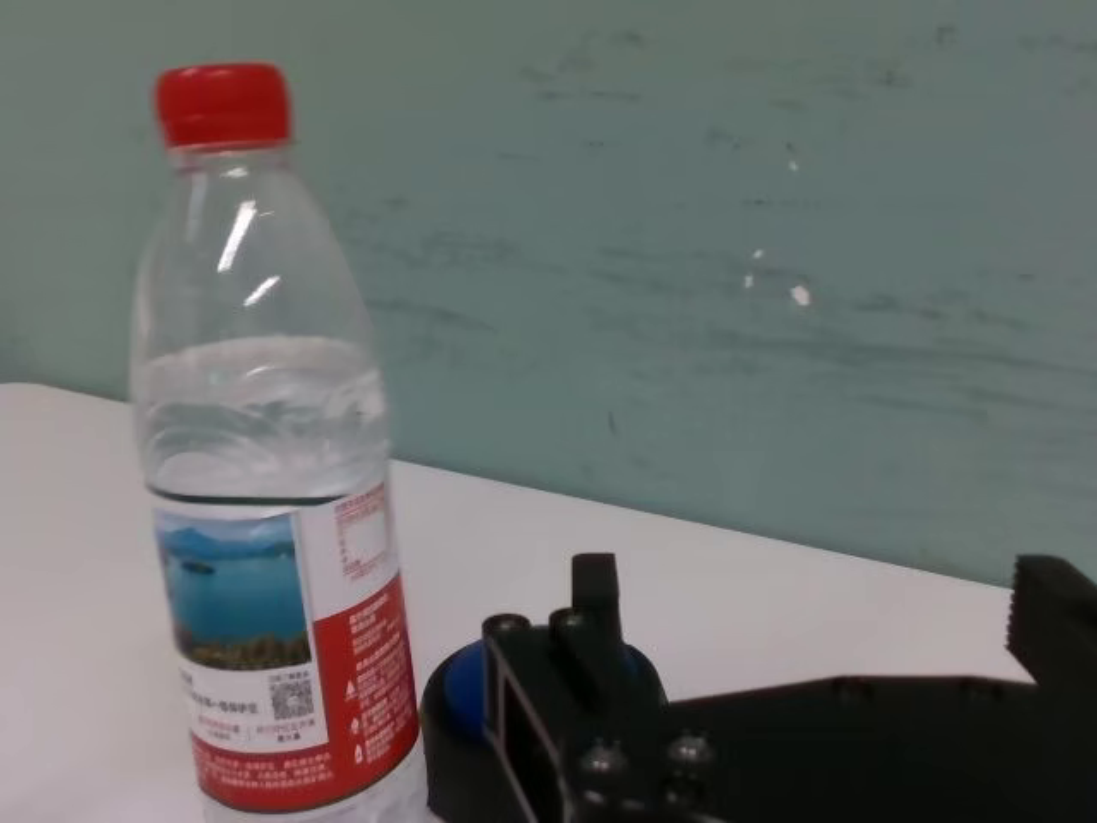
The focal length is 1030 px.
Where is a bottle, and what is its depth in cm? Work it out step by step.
Location: (257, 395)
Opposite edges: (141, 461), (387, 435)
Apparent size = √((387 - 141)² + (461 - 435)²) = 247 px
True size ≈ 6.1 cm
Distance = focal length · true size / apparent size = 1030 · 6.1 / 247 = 25.4 cm
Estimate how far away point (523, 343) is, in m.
0.586
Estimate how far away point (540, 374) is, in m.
0.585
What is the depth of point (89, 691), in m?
0.414
